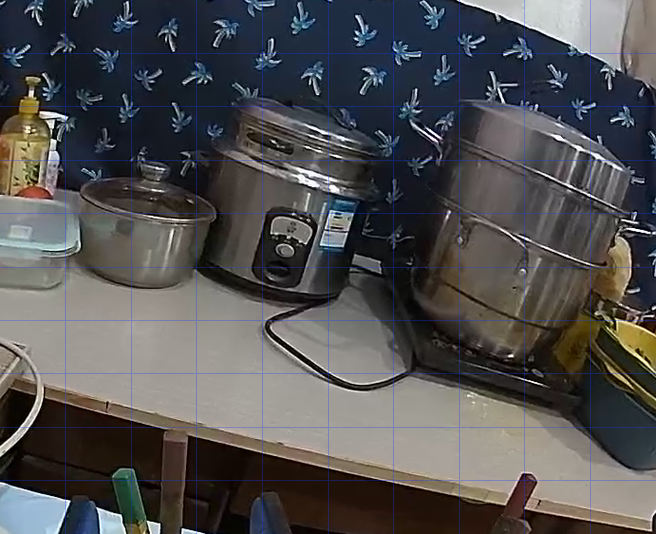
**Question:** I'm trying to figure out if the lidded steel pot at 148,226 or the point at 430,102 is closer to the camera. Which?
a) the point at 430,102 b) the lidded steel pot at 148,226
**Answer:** b

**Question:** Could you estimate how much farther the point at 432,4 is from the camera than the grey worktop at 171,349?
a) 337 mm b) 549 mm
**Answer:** a

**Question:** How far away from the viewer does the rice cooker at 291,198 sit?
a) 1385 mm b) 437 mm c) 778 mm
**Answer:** c

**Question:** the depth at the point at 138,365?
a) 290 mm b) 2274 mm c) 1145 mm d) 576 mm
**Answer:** d

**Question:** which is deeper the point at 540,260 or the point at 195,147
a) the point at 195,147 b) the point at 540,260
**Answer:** a

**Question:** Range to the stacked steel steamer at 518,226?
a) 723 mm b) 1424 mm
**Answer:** a

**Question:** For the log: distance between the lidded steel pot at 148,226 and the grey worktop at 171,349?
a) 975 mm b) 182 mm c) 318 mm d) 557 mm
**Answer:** b

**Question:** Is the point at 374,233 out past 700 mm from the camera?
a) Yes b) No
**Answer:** a

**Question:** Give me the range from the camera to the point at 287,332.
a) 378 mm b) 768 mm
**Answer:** b

